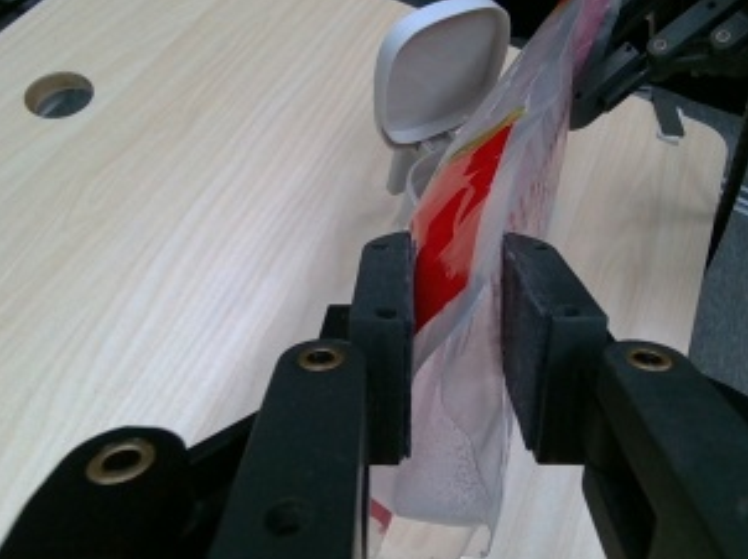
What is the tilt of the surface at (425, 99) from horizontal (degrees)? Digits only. 83
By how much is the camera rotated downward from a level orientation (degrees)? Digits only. 63
